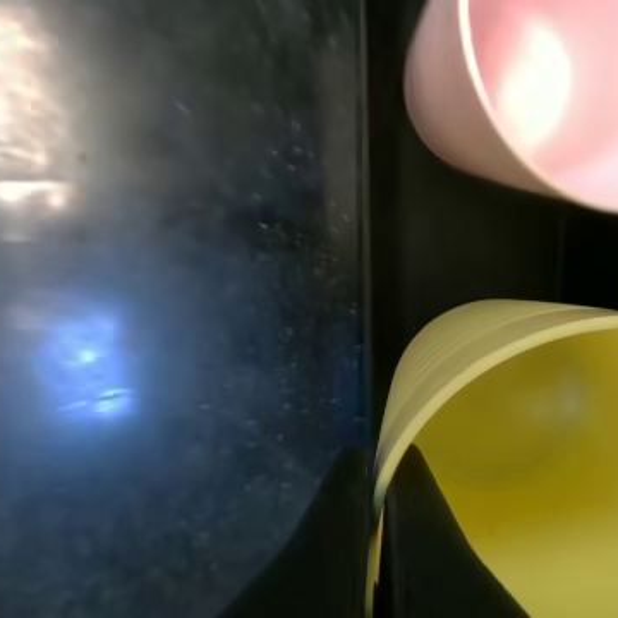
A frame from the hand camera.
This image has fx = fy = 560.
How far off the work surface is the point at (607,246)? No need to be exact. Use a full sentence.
Measured up from the work surface, the point at (607,246) is at 2 cm.
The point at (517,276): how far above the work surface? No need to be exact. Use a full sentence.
Measured up from the work surface, the point at (517,276) is at 0 cm.
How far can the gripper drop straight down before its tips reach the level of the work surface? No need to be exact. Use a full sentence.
The tool tip's height over the work surface is 10 cm.
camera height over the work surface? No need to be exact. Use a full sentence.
The lens's height over the work surface is 18 cm.
